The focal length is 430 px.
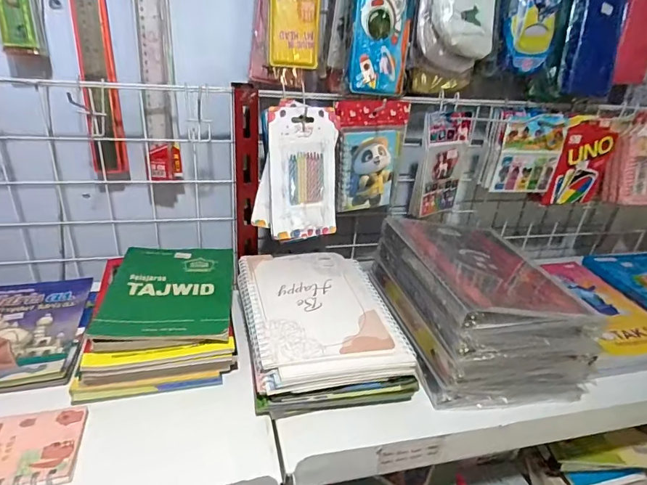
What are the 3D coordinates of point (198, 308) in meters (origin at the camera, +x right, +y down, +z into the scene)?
(-0.139, 0.074, 0.482)

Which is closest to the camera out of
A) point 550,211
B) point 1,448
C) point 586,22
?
point 1,448

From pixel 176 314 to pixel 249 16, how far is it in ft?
1.298

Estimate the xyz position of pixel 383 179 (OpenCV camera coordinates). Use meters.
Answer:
(0.084, -0.087, 0.601)

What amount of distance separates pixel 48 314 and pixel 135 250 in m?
0.126

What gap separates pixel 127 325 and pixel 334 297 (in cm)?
22.4

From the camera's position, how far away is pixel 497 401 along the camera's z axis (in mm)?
477

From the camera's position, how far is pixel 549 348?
0.462 meters

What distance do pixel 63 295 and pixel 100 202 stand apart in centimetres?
15.7

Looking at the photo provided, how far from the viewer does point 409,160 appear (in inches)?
28.52

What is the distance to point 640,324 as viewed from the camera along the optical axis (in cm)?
57.7

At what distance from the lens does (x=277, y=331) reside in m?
0.448

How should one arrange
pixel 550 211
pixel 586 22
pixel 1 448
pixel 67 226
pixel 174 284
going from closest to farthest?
pixel 1 448 < pixel 174 284 < pixel 586 22 < pixel 67 226 < pixel 550 211

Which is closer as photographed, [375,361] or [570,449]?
[375,361]

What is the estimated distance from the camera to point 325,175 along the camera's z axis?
540 mm

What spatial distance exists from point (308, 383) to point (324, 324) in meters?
0.068

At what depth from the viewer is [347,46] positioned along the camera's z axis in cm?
54.0

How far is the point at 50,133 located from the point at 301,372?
477 mm

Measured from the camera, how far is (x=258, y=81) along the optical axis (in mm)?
572

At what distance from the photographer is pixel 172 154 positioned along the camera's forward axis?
0.597 metres

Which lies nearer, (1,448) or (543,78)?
(1,448)

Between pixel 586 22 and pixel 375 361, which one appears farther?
pixel 586 22

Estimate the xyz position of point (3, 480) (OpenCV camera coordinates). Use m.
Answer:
(-0.257, 0.192, 0.348)
